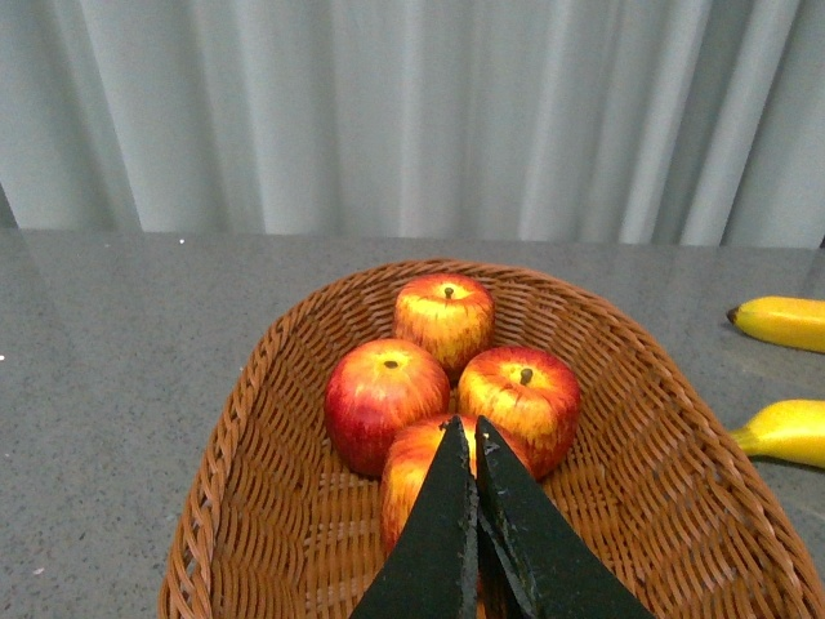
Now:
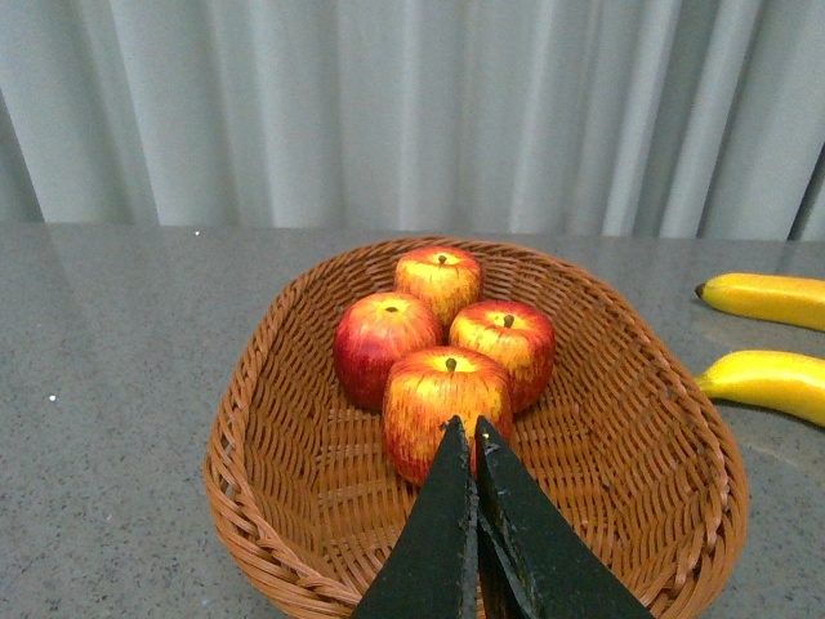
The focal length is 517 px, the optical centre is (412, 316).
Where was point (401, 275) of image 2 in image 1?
[402, 312]
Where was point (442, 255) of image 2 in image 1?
[449, 287]
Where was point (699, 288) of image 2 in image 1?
[731, 312]
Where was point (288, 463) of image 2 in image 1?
[268, 562]
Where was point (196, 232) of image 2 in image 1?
[181, 240]
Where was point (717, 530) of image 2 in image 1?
out of view
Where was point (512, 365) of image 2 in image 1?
[531, 434]
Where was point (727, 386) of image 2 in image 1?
[774, 443]
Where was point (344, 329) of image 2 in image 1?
[336, 388]
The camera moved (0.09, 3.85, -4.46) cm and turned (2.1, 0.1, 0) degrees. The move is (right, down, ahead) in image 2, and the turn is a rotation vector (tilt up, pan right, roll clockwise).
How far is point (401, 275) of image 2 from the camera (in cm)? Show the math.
Match in image 1: (402, 312)
Lens distortion: small
With the camera's turn undone = (402, 312) rotated by (-2.1, -0.1, 0) degrees = (401, 331)
Parallax in y = 331 - 275 = 56 px
Pixels from centre = 331 - 316 = 15 px
Depth = (focal length × move down - pixels from centre × move ahead) / parallax = (517 × 3.85 - 15 × (-4.46)) / 56 = (1990.45 - (-66.9)) / 56 = 2057.35 / 56 = 36.7 cm
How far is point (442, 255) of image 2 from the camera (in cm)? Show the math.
Match in image 1: (449, 287)
Lens distortion: small
With the camera's turn undone = (449, 287) rotated by (-2.1, -0.1, 0) degrees = (448, 306)
Parallax in y = 306 - 255 = 51 px
Pixels from centre = 306 - 316 = -10 px
Depth = (focal length × move down - pixels from centre × move ahead) / parallax = (517 × 3.85 - (-10) × (-4.46)) / 51 = (1990.45 - 44.6) / 51 = 1945.85 / 51 = 38.2 cm
